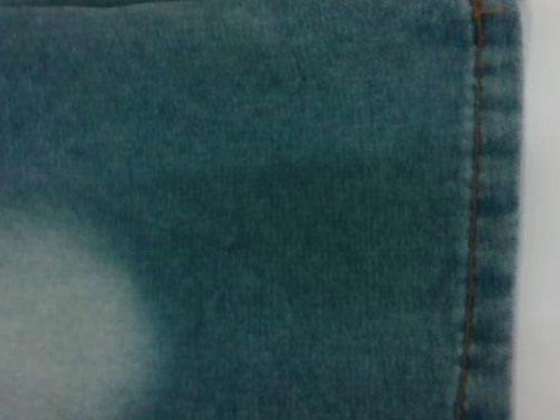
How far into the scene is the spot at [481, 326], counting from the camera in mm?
200
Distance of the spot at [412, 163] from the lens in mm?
216
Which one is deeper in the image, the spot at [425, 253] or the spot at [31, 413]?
spot at [31, 413]
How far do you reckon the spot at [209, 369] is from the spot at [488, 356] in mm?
91
